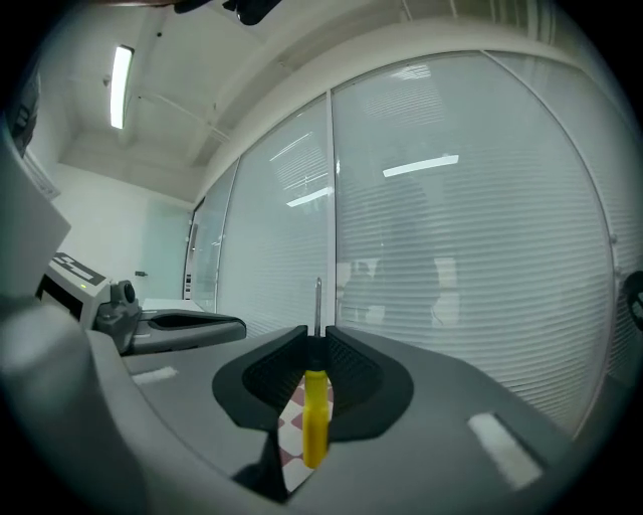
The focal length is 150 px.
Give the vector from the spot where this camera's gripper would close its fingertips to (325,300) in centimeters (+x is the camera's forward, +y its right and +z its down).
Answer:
(42.8, 2.2, 11.1)

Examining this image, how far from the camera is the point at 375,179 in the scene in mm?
486

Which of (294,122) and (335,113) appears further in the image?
(294,122)

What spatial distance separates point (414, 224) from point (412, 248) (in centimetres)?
7.2

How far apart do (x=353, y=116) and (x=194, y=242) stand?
2.804 meters

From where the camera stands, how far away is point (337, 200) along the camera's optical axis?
56.4cm

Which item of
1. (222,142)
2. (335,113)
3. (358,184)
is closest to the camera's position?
(358,184)

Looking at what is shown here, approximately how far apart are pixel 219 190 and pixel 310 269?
1555mm

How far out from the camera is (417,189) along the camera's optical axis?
40.3 cm

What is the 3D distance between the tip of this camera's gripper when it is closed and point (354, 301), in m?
0.400

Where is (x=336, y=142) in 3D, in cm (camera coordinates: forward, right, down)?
(60.9, 7.1, -51.9)

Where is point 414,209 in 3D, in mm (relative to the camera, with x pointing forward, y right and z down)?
(404, 280, -135)

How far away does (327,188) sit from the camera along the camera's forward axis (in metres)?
0.595

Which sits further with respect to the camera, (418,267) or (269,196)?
(269,196)

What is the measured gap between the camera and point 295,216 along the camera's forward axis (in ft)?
2.215

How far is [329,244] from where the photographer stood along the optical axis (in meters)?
0.550

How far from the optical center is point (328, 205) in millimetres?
578

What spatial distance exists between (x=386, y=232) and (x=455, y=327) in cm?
33.4

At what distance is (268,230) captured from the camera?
0.776 m

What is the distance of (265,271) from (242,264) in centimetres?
24.7

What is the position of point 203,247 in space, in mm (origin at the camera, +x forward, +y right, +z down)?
(1433, -1290, -74)

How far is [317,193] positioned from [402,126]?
439mm

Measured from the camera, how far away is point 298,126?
0.802 m

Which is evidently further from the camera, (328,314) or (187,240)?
(187,240)

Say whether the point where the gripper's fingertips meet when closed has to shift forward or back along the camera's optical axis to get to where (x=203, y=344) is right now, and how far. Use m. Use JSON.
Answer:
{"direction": "back", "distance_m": 0.022}

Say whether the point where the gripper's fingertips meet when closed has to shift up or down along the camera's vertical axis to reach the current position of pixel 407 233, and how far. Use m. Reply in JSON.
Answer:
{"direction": "up", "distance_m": 0.114}

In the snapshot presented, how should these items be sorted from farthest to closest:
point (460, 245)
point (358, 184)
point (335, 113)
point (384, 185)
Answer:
point (335, 113) > point (358, 184) > point (384, 185) > point (460, 245)
